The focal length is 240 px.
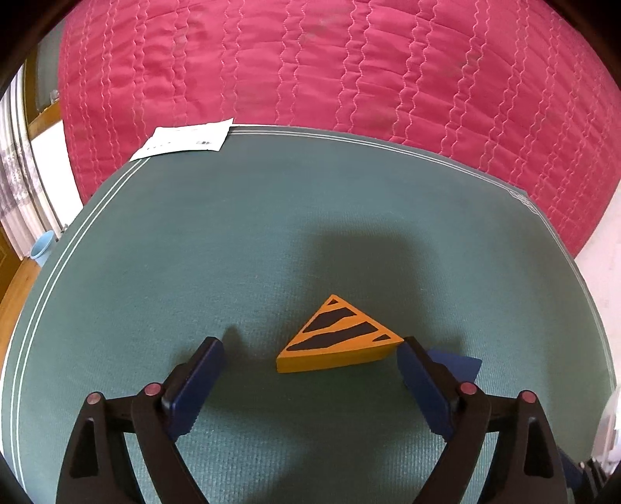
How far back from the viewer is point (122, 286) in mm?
135

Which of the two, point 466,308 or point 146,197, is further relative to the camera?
point 146,197

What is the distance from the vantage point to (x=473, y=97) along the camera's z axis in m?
0.27

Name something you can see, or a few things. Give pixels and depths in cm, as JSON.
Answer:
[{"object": "orange wedge", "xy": [336, 337], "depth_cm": 10.2}, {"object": "green felt table mat", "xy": [217, 240], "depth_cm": 17.2}]

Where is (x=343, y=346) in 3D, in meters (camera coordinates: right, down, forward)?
(0.013, 0.032, 0.099)

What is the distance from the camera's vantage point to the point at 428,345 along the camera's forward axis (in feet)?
0.45

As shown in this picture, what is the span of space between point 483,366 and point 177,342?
0.20 meters

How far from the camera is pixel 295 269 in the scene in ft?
0.54

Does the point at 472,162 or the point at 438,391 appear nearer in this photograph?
the point at 438,391

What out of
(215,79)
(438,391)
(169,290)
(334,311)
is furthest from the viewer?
(215,79)

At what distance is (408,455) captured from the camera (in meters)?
0.09

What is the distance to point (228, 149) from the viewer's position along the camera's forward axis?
0.888 feet

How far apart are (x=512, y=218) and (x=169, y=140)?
1.763 feet

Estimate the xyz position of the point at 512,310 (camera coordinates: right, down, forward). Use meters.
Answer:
(0.185, 0.036, 0.162)

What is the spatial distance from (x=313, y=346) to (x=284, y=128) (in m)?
0.35

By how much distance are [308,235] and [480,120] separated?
424 mm

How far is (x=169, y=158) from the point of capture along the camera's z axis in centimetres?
25.3

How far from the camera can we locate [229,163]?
247 millimetres
